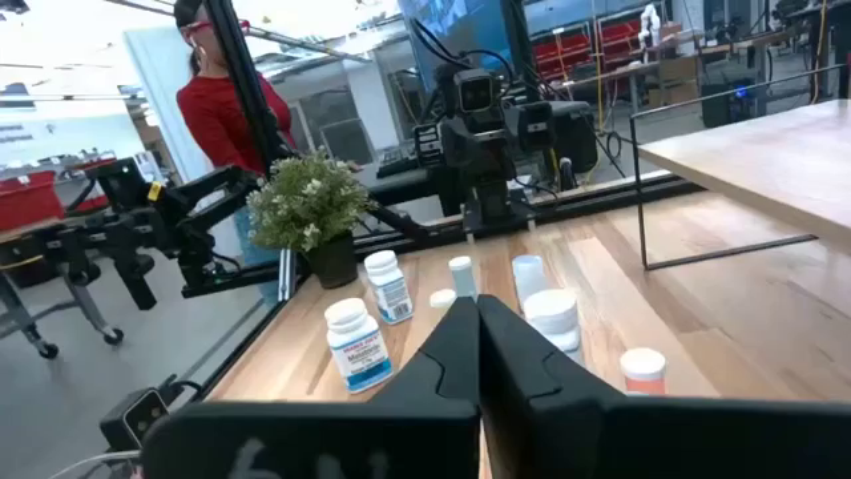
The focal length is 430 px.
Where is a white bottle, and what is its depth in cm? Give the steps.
Position in the image: (355, 341)
Edge pixels: (331, 353), (381, 334)
Apparent span = √((381 − 331)² + (353 − 334)²) = 53 px
Actual span ≈ 5.0 cm
Distance from the camera = focal length × actual span ÷ apparent span = 430 × 5.0 ÷ 53 = 40.6 cm
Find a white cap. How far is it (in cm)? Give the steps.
Position in the image: (551, 312)
Edge pixels: (526, 314), (576, 309)
Apparent span = √((576 − 526)² + (314 − 309)²) = 50 px
Actual span ≈ 3.7 cm
Distance from the camera = focal length × actual span ÷ apparent span = 430 × 3.7 ÷ 50 = 31.8 cm
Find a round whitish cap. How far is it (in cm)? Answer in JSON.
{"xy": [642, 361], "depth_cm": 27.8}
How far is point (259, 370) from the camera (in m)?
0.52
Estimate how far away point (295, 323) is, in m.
0.62
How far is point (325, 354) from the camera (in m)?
0.51
